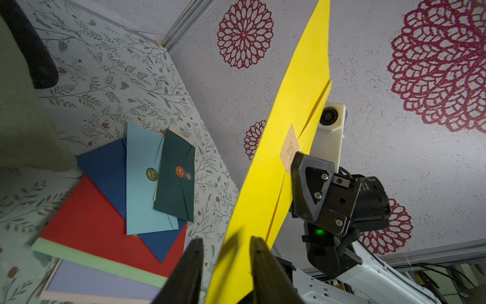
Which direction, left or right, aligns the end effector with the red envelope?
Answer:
Left
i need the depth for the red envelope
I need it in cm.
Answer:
24.1cm
